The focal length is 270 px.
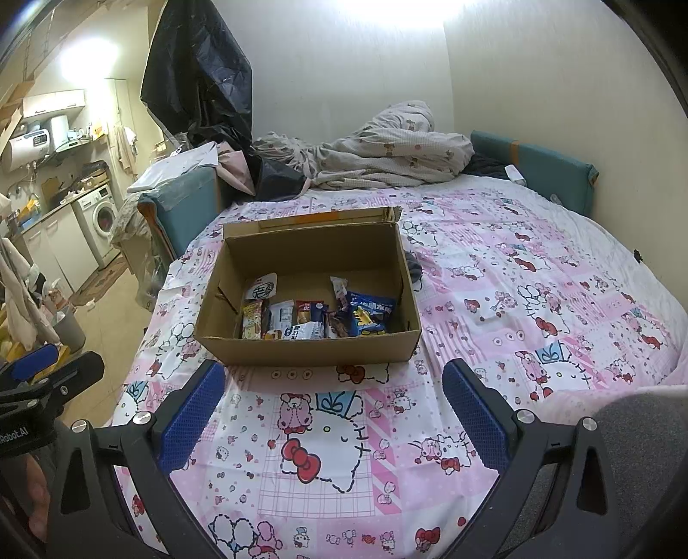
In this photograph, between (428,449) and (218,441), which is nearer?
(428,449)

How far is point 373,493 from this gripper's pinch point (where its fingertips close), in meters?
0.192

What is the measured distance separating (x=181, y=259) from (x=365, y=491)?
68.3cm

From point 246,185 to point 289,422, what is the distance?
104.0cm

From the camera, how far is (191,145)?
1022mm

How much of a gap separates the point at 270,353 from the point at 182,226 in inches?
22.19

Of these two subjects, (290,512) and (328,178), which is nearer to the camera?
(290,512)

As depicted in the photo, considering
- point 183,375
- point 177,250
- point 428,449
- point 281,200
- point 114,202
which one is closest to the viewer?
point 428,449

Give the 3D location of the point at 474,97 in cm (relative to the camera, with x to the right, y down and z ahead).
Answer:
(90.6, -121.5, 120.3)

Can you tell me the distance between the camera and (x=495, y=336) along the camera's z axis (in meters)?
0.339

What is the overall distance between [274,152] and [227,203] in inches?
13.10

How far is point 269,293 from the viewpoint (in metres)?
0.432

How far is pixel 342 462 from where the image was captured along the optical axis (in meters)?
0.242

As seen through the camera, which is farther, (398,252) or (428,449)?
(398,252)

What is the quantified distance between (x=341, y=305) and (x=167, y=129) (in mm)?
1431

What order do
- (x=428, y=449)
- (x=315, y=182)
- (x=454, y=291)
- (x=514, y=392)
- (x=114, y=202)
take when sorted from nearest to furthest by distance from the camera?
1. (x=428, y=449)
2. (x=514, y=392)
3. (x=454, y=291)
4. (x=315, y=182)
5. (x=114, y=202)

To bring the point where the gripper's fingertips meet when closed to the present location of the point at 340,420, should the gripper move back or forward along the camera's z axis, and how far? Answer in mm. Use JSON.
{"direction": "forward", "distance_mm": 160}

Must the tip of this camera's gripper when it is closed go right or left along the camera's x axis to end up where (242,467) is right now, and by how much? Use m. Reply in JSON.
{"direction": "left", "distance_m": 0.105}

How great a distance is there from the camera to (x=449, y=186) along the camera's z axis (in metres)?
1.004

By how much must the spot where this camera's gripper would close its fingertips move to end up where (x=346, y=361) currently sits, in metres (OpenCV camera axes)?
(0.016, 0.065, 0.217)

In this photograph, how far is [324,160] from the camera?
1.169 m

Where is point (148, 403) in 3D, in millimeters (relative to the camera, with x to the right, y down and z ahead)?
(-284, 181, 305)

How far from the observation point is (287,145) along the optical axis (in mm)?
1164

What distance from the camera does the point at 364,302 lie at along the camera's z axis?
1.245ft

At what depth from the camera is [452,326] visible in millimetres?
381

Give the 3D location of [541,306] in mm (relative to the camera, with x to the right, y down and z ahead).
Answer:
(364, 36, 359)

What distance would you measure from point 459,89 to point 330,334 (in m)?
1.916
